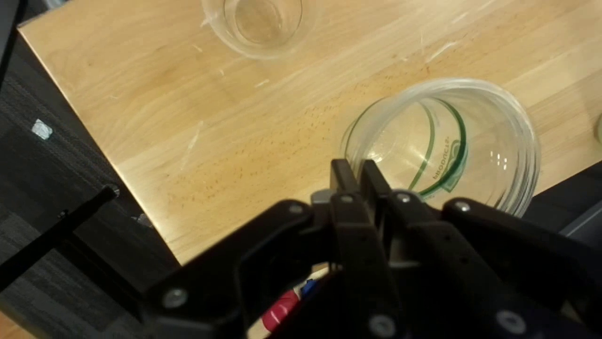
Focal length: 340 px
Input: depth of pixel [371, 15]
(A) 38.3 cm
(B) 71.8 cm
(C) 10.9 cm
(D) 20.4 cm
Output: A
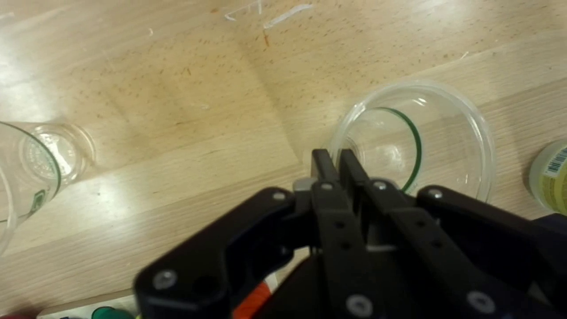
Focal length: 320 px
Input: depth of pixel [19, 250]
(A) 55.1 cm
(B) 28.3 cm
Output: B
